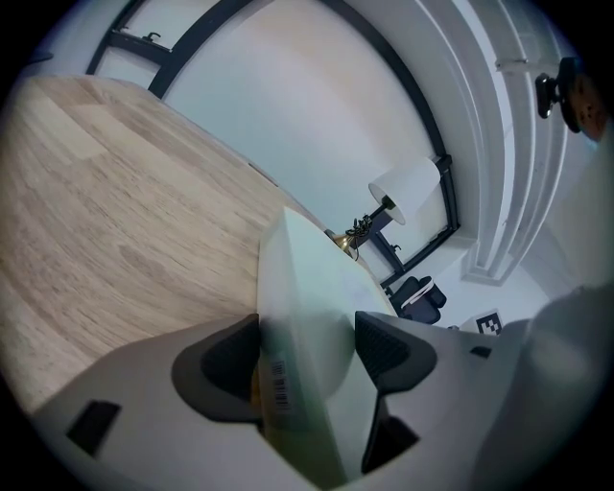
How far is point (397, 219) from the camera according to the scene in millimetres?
381

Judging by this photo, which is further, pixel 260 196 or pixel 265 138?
pixel 265 138

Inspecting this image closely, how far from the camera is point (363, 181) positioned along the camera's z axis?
861mm

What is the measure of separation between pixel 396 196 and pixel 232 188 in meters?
0.352

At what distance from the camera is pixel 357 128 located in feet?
2.169

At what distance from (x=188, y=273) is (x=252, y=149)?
80.4 centimetres

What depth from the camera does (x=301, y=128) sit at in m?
0.634

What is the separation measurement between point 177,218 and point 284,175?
0.760m

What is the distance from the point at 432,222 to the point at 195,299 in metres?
1.708

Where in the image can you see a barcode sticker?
(278, 384)

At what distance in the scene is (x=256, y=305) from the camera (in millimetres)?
122

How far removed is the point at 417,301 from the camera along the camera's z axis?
1.140 meters

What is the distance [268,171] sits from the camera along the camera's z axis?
742mm

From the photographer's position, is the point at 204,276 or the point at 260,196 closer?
the point at 204,276

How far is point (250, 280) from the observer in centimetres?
13.7

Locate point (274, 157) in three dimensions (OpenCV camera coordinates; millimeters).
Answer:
(-176, -476, 706)

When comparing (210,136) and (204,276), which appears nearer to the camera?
(204,276)

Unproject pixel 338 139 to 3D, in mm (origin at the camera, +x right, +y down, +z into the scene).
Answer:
(171, -590, 691)
